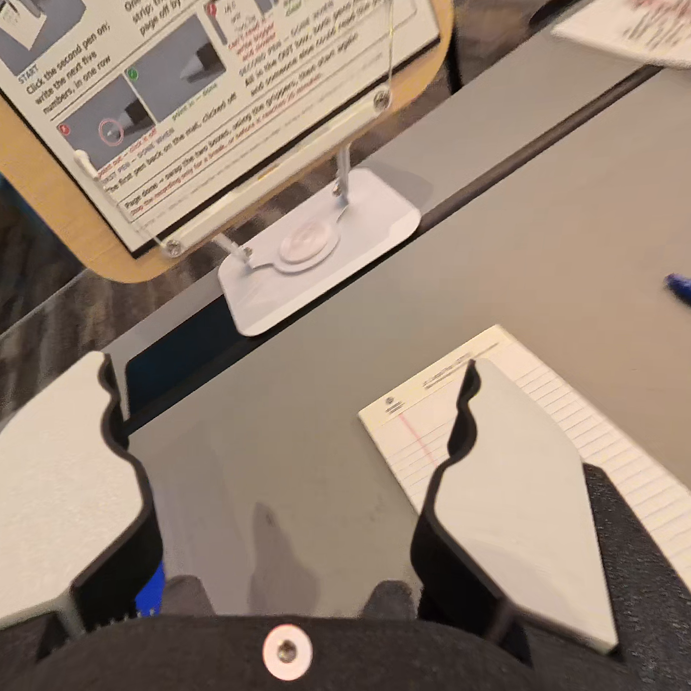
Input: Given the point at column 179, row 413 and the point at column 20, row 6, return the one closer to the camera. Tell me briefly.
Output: Should be the point at column 20, row 6.
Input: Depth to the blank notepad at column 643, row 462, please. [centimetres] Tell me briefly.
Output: Roughly 25.2 centimeters from the viewpoint.
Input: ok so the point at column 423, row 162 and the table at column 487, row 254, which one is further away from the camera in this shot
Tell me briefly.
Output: The point at column 423, row 162 is the more distant one.
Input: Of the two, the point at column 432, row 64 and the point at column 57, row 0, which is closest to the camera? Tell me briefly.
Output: The point at column 57, row 0 is closer to the camera.
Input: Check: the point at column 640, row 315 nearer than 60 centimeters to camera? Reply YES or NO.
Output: YES
